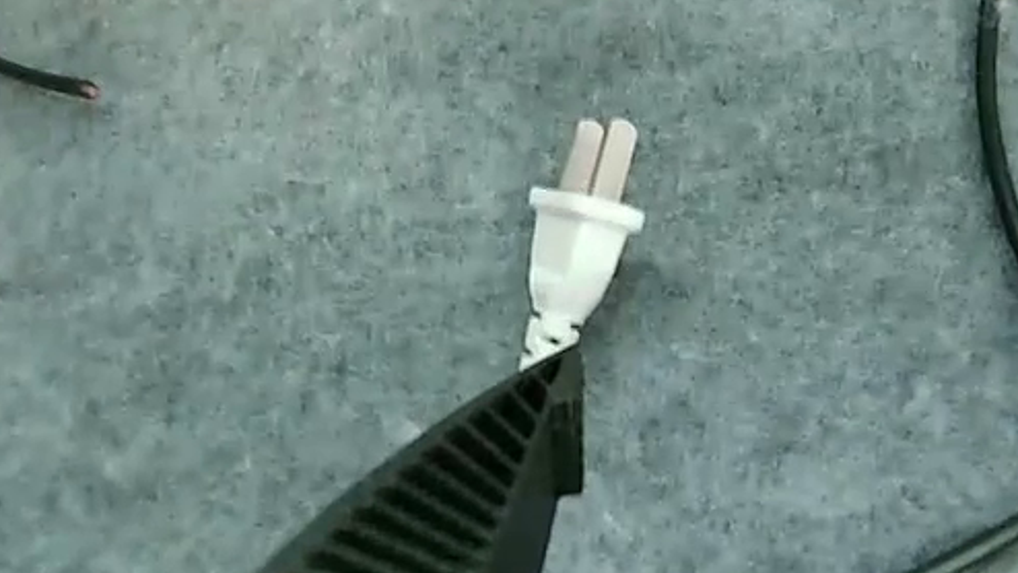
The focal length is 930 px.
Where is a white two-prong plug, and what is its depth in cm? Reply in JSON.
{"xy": [584, 225], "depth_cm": 16.8}
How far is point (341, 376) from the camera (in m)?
0.184
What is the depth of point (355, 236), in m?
0.190
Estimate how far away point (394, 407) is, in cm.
18.1
